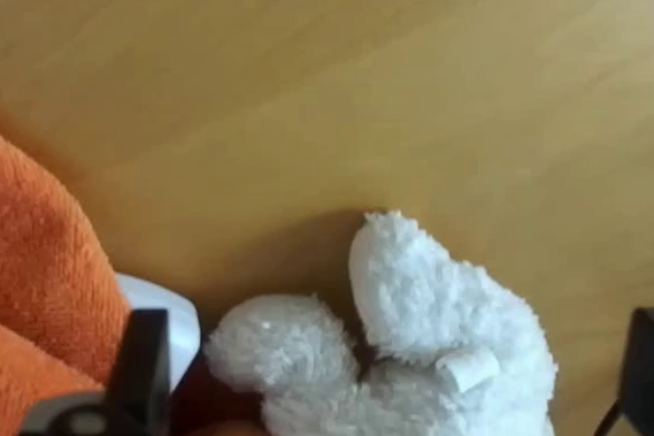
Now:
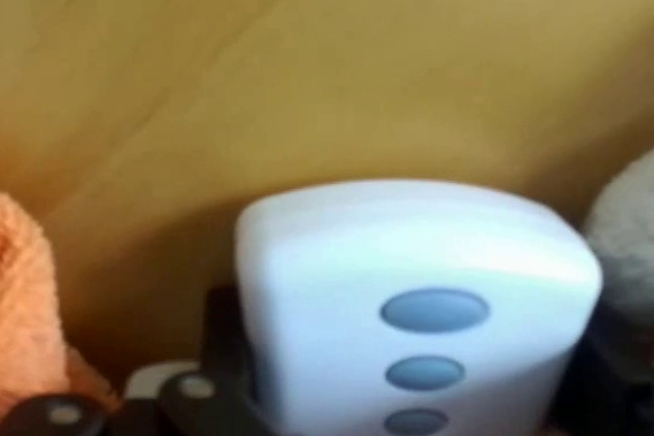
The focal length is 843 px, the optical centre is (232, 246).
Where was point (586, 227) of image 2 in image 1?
[215, 329]
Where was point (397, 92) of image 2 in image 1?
[134, 236]
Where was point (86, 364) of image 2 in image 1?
out of view
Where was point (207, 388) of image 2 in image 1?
on the gripper
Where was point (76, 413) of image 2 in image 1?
on the gripper
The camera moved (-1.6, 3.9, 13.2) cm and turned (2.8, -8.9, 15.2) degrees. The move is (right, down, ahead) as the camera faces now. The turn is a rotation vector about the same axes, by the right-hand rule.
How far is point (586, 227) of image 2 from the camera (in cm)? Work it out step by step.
Same point in image 1: (215, 329)
Lens distortion: small
With the camera's turn undone = (215, 329) rotated by (-2.8, 8.9, -15.2) degrees = (374, 356)
Parallax in x = 374 - 586 = -212 px
Pixels from centre = 374 - 232 = 142 px
Depth = (focal length * move right - pixels from centre * move ahead) / parallax = (843 * (-1.6) - 142 * 13.2) / (-212) = (-1348.8 - 1874.4) / (-212) = -3223.2 / (-212) = 15.2 cm
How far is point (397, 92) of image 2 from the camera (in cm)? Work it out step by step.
Same point in image 1: (134, 236)
Lens distortion: small
With the camera's turn undone = (134, 236) rotated by (-2.8, 8.9, -15.2) degrees = (270, 285)
Parallax in y = 285 - 92 = 193 px
Pixels from centre = 285 - 246 = 39 px
Depth = (focal length * move down - pixels from centre * move ahead) / parallax = (843 * 3.9 - 39 * 13.2) / 193 = (3287.7 - 514.8) / 193 = 2772.9 / 193 = 14.4 cm
